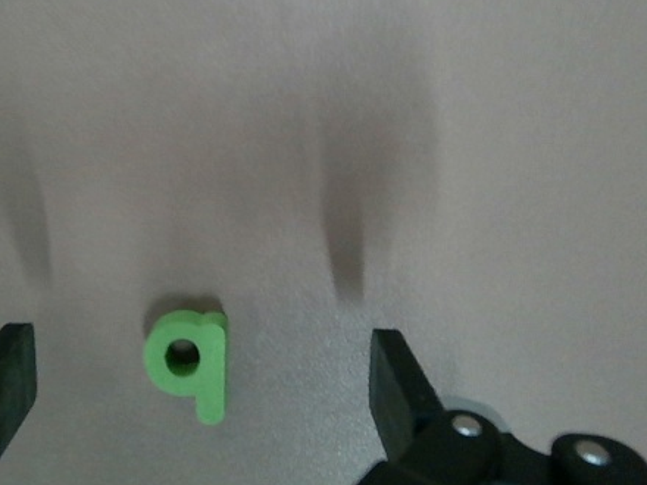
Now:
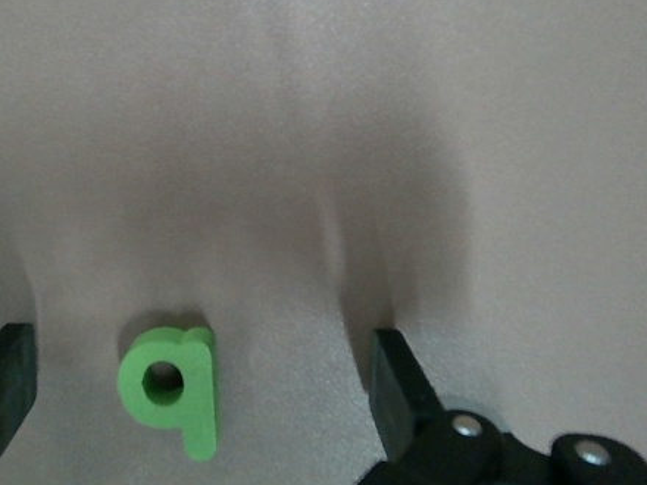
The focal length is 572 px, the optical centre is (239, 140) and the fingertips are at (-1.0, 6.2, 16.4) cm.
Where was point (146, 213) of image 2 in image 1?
[167, 203]
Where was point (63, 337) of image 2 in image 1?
[98, 312]
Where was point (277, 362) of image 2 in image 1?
[279, 345]
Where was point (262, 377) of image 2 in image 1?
[265, 358]
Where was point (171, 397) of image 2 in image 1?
[188, 369]
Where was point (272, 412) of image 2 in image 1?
[272, 387]
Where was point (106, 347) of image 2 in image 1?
[134, 324]
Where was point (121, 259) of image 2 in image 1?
[146, 245]
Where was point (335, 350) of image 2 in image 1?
[330, 338]
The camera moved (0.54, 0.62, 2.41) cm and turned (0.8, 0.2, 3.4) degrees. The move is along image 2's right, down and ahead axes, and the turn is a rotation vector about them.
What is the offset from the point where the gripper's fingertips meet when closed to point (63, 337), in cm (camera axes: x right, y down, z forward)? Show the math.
Match in image 1: (98, 312)
Lens distortion: small
Corrected for the turn = (98, 312) rotated by (-0.8, -0.2, -3.4) degrees = (106, 329)
Shift in x = 106 − 63 = 43 px
Pixels from centre = 106 − 239 = -133 px
Depth = (focal length × move right − pixels from centre × move ahead) ÷ shift = (572 × 0.54 − (-133) × 2.41) ÷ 43 = (308.88 − (-320.53)) ÷ 43 = 629.41 ÷ 43 = 14.6 cm
Right of the camera = (x − centre x) × depth ÷ focal length = (63 − 239) × 14.6 ÷ 572 = -4.5 cm
Down from the camera = (y − centre y) × depth ÷ focal length = (337 − 140) × 14.6 ÷ 572 = 5.0 cm
From the fingertips = (right, down, depth) − fingertips = (-4.5, 5.0, 14.6) − (-1.0, 6.2, 16.4) = (-3.5, -1.2, -1.8) cm
Would closing now pinch that exact spot? maybe
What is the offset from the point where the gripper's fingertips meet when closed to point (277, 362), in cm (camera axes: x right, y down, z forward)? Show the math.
Match in image 1: (279, 345)
Lens distortion: small
Corrected for the turn = (279, 345) rotated by (-0.8, -0.2, -3.4) degrees = (290, 351)
Shift in x = 290 − 277 = 13 px
Pixels from centre = 290 − 239 = 51 px
Depth = (focal length × move right − pixels from centre × move ahead) ÷ shift = (572 × 0.54 − 51 × 2.41) ÷ 13 = (308.88 − 122.91) ÷ 13 = 185.97 ÷ 13 = 14.3 cm
Right of the camera = (x − centre x) × depth ÷ focal length = (277 − 239) × 14.3 ÷ 572 = 0.9 cm
Down from the camera = (y − centre y) × depth ÷ focal length = (362 − 140) × 14.3 ÷ 572 = 5.6 cm
From the fingertips = (right, down, depth) − fingertips = (0.9, 5.6, 14.3) − (-1.0, 6.2, 16.4) = (1.9, -0.6, -2.1) cm
Would closing now pinch that exact spot? yes
